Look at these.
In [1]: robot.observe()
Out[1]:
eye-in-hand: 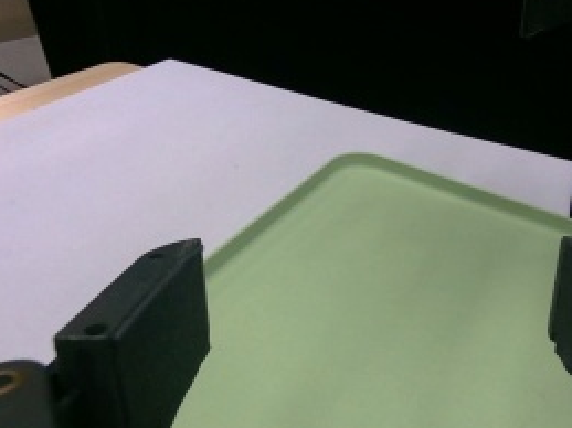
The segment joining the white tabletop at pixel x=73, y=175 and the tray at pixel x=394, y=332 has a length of 293 mm.
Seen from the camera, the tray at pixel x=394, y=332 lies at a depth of 279 mm.
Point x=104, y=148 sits 456 mm from the camera.
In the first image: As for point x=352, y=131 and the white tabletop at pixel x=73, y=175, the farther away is point x=352, y=131.
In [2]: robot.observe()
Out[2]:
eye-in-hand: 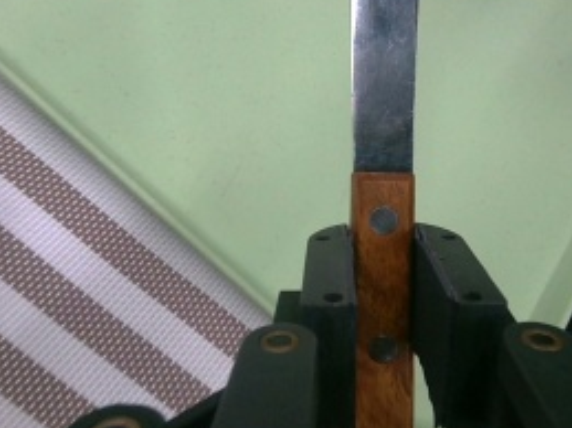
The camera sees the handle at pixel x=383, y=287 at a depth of 94 mm.
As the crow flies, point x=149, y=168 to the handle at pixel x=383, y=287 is 111 mm.
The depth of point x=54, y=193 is 170 mm.
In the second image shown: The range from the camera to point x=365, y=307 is 94 mm.
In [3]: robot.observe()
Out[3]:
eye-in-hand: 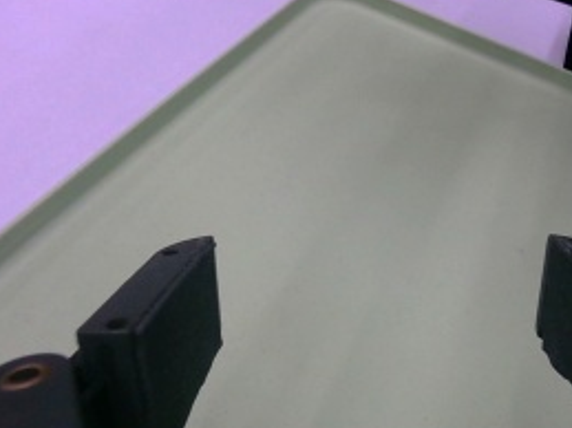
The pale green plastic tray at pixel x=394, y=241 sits 245 mm from the camera.
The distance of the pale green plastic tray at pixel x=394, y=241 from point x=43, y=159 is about 189 mm.
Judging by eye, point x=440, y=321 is 218 mm from the camera.
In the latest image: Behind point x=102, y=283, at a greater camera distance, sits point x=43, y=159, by 49 mm.
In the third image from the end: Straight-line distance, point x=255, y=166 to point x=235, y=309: 178 mm.
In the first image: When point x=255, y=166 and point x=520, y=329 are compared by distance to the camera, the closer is point x=520, y=329.
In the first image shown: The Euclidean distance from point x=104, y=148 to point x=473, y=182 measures 337 mm.
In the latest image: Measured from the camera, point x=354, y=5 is 381 mm away.
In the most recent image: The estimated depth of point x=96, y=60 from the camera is 322 mm.
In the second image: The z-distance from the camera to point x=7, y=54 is 178 mm.
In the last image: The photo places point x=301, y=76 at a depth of 324 mm.
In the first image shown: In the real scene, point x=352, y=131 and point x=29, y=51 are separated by 1402 mm, point to point.
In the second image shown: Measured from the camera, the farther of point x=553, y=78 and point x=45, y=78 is point x=553, y=78.
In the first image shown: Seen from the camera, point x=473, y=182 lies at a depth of 427 mm.
